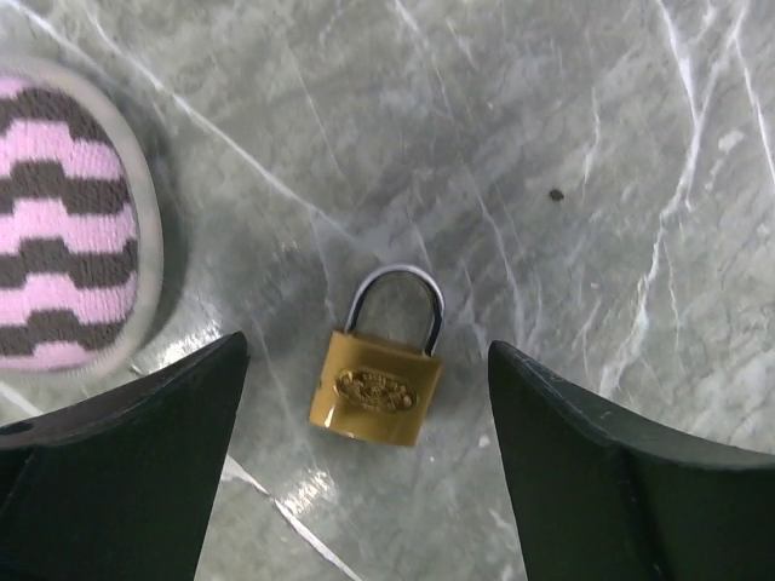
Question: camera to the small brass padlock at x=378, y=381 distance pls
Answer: 14.8 centimetres

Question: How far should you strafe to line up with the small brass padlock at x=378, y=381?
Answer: 0.4 centimetres right

